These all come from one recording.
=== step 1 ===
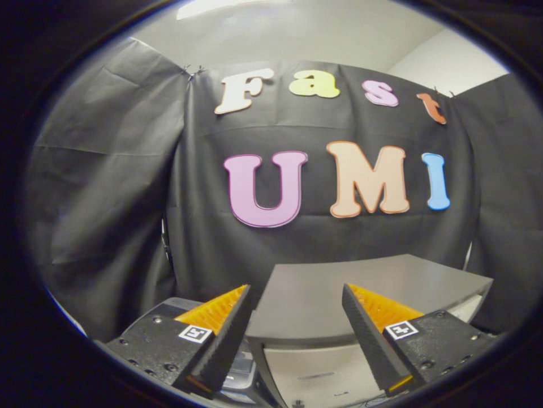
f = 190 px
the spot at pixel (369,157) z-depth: 575 mm.
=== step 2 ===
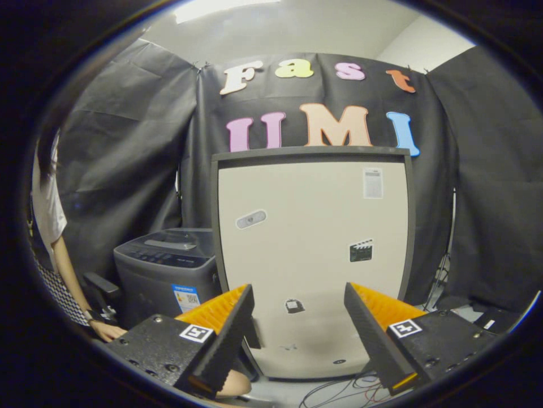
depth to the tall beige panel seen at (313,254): 304 mm.
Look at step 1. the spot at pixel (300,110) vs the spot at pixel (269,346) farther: The spot at pixel (300,110).
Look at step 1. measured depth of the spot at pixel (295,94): 645 mm.
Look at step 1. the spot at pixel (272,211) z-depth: 635 mm.
